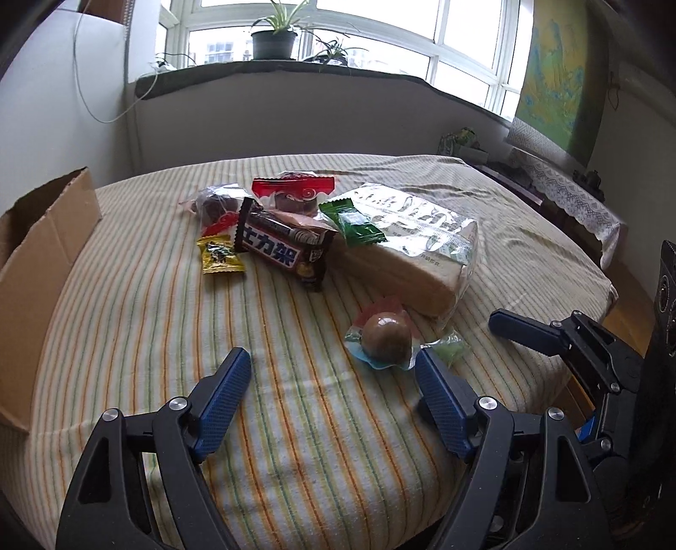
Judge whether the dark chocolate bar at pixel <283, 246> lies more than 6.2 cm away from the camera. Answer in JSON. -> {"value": true}
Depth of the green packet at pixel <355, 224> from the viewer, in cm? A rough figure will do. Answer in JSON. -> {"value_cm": 15}
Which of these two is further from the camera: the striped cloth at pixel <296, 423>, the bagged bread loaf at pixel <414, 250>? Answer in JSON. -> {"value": "bagged bread loaf"}
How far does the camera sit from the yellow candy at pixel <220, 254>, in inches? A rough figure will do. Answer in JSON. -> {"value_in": 6}
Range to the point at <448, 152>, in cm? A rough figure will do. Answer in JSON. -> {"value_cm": 84}
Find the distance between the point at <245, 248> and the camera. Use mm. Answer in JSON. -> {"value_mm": 172}
